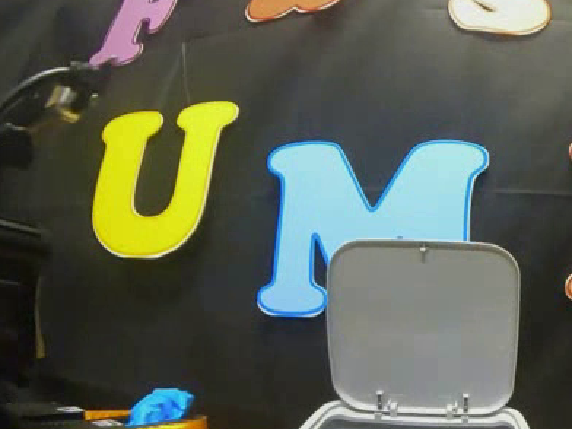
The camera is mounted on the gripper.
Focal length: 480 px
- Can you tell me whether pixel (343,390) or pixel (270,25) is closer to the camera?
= pixel (343,390)
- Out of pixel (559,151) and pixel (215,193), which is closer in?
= pixel (559,151)
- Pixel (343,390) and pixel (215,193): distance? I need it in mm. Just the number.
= 456
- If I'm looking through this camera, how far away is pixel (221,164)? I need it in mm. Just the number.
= 806
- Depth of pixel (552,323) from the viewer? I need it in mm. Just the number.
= 592
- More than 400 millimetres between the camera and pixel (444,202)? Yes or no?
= Yes.
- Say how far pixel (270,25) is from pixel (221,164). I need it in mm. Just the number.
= 319
